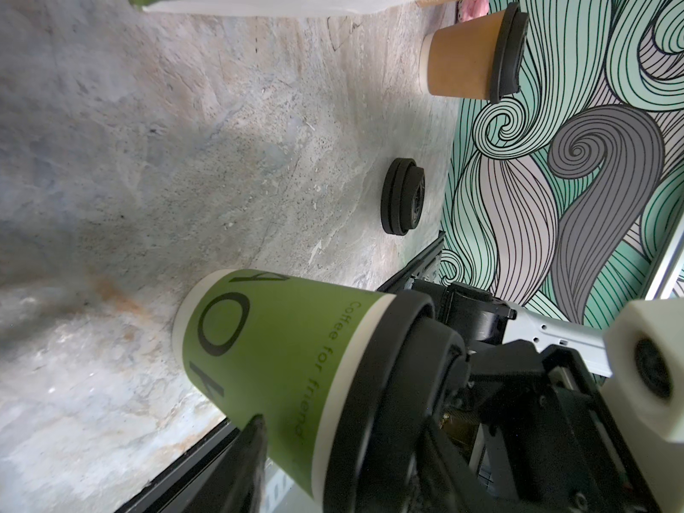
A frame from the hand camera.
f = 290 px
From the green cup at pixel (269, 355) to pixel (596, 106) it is 29.0 in.
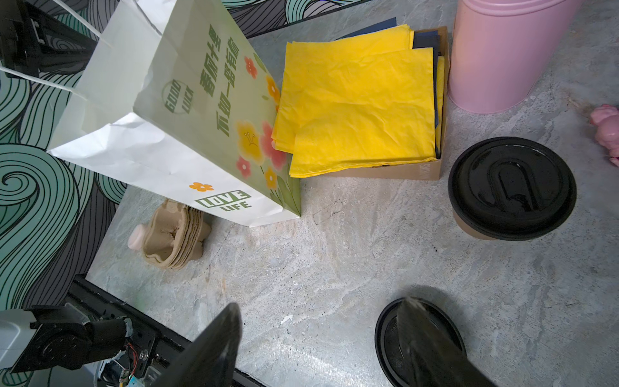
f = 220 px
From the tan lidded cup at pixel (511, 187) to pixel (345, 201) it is 8.2 in.
